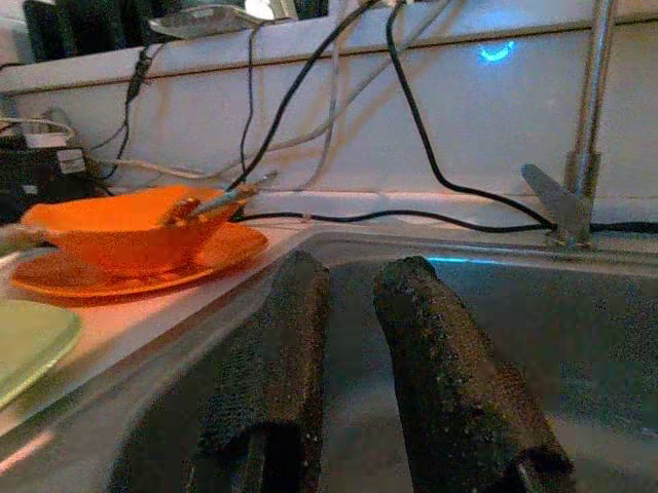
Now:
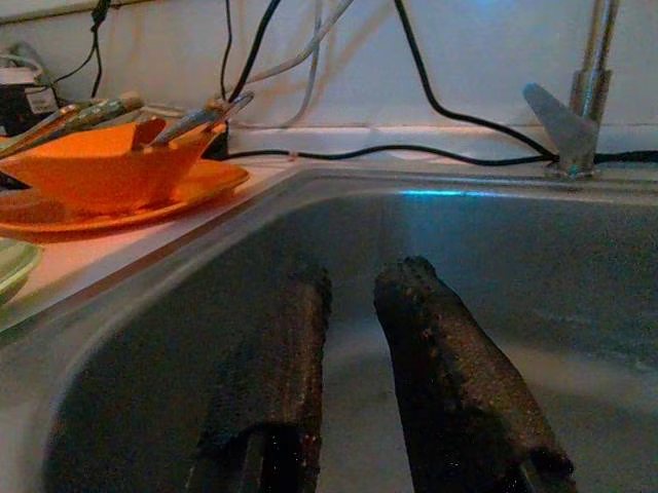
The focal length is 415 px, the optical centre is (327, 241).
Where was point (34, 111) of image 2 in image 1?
[64, 171]
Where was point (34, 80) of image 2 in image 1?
[66, 143]
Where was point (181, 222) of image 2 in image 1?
[206, 287]
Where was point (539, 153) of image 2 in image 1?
[537, 221]
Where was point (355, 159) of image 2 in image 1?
[364, 222]
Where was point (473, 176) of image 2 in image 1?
[477, 243]
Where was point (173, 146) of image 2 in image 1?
[203, 219]
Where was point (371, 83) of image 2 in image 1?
[380, 154]
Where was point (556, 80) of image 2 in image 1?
[552, 156]
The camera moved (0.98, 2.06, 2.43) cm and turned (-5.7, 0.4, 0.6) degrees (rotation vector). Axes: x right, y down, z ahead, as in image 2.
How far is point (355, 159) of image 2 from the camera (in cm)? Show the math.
In image 1: (364, 222)
Lens distortion: small
With the camera's turn undone = (364, 222) rotated by (5.7, -0.4, -0.6) degrees = (361, 180)
Shift in y = 180 − 159 = 21 px
Pixels from centre = 180 − 241 = -61 px
Depth = (focal length × move down − pixels from centre × move ahead) / shift = (415 × 2.06 − (-61) × 2.43) / 21 = (854.9 − (-148.23)) / 21 = 1003.13 / 21 = 47.8 cm
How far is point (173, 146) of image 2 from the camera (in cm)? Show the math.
In image 1: (203, 219)
Lens distortion: small
With the camera's turn undone = (203, 219) rotated by (5.7, -0.4, -0.6) degrees = (198, 178)
Shift in y = 178 − 146 = 32 px
Pixels from centre = 178 − 241 = -63 px
Depth = (focal length × move down − pixels from centre × move ahead) / shift = (415 × 2.06 − (-63) × 2.43) / 32 = (854.9 − (-153.09)) / 32 = 1007.99 / 32 = 31.5 cm
